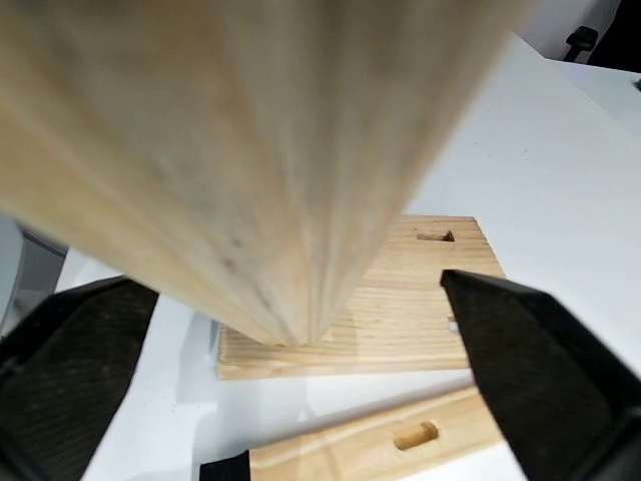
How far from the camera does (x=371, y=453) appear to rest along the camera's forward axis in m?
0.18

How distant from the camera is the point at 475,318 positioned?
0.08 meters

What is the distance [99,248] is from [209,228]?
21 mm

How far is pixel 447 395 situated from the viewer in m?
0.21

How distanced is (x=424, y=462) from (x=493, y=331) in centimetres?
15.4

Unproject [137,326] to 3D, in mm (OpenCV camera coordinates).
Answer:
(-48, 18, 83)

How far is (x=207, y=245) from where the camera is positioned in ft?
0.22

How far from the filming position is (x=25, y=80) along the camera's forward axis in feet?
0.22

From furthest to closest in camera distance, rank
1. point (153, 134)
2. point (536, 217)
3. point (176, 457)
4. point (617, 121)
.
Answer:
point (617, 121), point (536, 217), point (176, 457), point (153, 134)

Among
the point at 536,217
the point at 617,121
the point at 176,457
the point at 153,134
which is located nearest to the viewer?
the point at 153,134

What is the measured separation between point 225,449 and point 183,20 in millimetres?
210

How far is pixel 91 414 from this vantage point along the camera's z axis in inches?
2.53

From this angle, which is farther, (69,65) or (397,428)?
(397,428)

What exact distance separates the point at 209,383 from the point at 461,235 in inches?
9.28

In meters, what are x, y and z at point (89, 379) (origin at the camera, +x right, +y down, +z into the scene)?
(-0.048, 0.026, 0.065)

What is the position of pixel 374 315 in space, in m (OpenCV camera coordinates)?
(0.043, 0.041, 0.221)

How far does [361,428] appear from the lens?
0.19 meters

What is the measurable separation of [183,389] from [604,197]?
1.610ft

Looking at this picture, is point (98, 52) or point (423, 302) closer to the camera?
point (98, 52)

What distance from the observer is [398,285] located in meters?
0.24

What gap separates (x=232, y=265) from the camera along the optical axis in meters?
0.08
